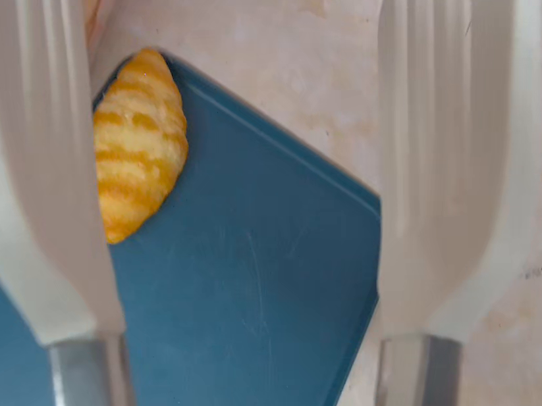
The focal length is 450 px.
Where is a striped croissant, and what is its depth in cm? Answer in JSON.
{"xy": [140, 122], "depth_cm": 29.9}
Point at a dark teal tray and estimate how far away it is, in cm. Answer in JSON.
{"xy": [245, 272], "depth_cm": 35.3}
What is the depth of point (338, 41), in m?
0.411
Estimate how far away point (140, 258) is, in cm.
33.3
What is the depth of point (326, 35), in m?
0.409
